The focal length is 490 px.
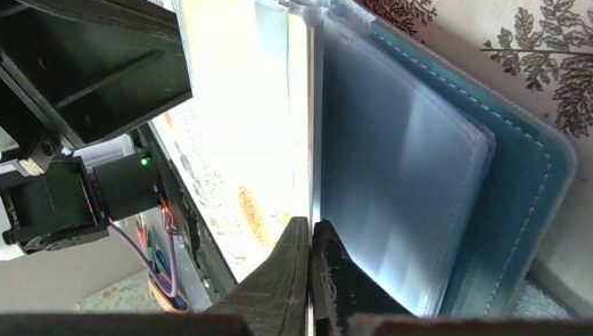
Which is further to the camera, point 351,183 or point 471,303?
point 351,183

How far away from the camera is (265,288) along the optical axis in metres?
0.089

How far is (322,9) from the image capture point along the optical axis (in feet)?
0.442

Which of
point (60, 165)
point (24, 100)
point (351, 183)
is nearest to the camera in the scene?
point (351, 183)

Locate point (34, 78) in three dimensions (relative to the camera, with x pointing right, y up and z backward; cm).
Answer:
(-10.2, 3.5, -19.5)

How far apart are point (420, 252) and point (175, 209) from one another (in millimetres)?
385

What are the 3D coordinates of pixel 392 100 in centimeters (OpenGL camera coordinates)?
(2.2, 1.6, -11.4)

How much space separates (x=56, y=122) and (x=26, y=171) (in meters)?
0.023

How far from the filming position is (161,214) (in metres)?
0.565

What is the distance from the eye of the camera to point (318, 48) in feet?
0.430

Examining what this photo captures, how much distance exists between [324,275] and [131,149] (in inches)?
19.54

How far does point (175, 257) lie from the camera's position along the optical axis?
62.6cm

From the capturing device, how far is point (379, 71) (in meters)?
0.116

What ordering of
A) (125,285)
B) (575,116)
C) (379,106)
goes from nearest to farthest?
(575,116)
(379,106)
(125,285)

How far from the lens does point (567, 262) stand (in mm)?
101

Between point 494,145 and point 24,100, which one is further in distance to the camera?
point 24,100

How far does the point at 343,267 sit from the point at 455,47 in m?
0.056

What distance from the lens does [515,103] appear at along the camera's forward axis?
9.9 centimetres

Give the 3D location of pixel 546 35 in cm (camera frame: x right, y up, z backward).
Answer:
(4.7, 2.5, -8.9)

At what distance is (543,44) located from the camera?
0.091 m

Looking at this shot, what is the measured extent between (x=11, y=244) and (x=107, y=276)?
6.131 feet

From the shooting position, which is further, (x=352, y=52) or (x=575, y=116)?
(x=352, y=52)

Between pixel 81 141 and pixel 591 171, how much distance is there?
0.193 metres
